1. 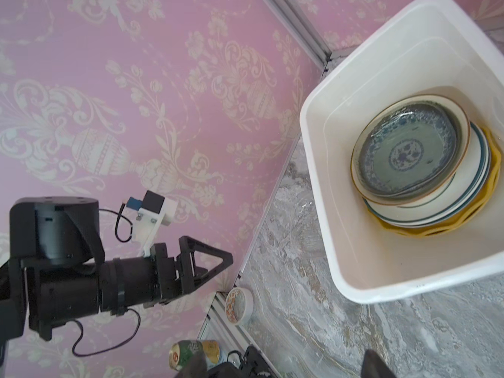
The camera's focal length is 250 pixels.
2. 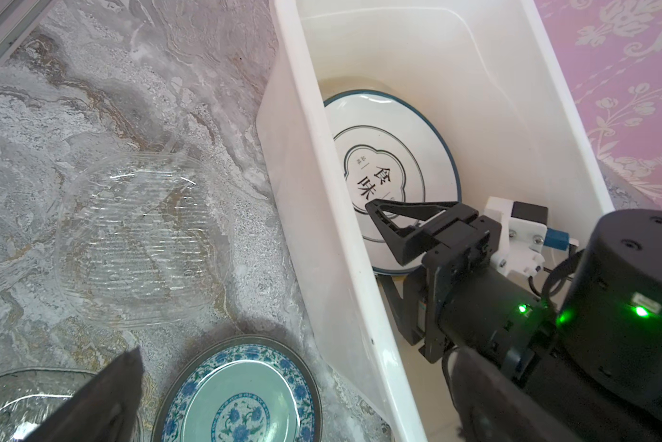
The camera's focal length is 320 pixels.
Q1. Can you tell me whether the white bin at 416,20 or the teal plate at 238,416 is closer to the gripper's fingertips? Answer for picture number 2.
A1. teal plate

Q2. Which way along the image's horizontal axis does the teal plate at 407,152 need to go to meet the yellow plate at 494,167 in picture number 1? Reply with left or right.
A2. right

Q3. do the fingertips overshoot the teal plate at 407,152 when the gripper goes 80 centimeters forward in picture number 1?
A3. yes

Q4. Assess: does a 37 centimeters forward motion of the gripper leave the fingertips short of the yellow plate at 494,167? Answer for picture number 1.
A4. no

